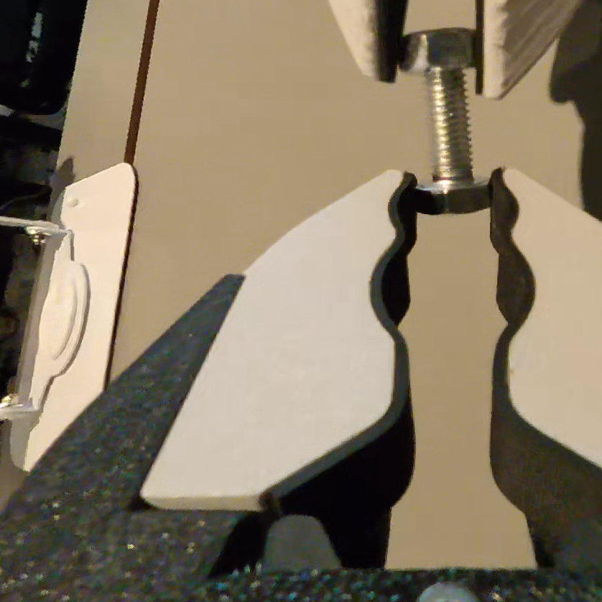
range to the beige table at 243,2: 36.6 cm.
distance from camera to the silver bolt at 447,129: 11.3 cm.
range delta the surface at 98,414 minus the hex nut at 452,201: -3.2 cm.
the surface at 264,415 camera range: 7.8 cm.
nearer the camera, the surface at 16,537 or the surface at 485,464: The surface at 16,537.
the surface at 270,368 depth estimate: 8.4 cm.
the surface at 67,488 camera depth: 7.6 cm.
